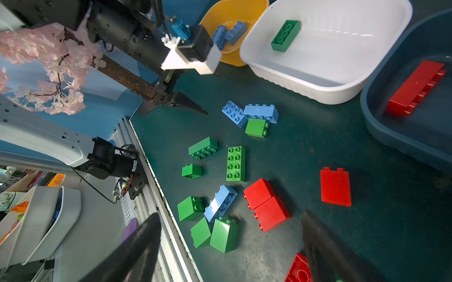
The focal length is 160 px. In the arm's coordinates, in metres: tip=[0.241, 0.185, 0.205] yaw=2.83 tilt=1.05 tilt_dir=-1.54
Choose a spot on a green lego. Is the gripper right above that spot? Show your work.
Green lego: at (285, 35)
Going straight down, the gripper lands at: (286, 219)
Gap right in the image ≈ 0.059 m
Gap up in the image ≈ 0.336 m
Image right, in the arm's axes = (cos(yaw), sin(yaw)) = (cos(2.83), sin(2.83)) = (-0.952, 0.307)
Image up, in the arm's axes = (-sin(yaw), cos(yaw)) = (-0.307, -0.952)
Move = gap right × image right + gap up × image up = 0.059 × (-0.952, 0.307) + 0.336 × (-0.307, -0.952) = (-0.159, -0.302) m
Goal = tip + move = (0.241, 0.185) + (-0.159, -0.302) = (0.082, -0.117) m
Length of the move = √((-0.159)² + (-0.302)²) = 0.341 m
Lined up (within 0.02 m)? 0.341 ≥ 0.02, so no
